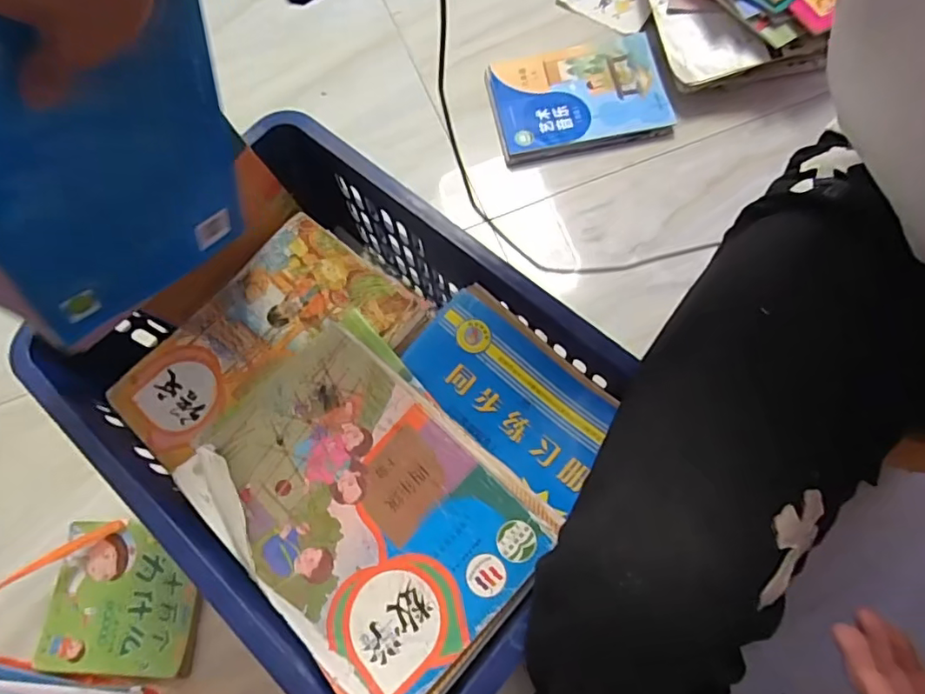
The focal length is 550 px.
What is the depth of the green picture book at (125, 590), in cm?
67.9
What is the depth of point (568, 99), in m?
0.871
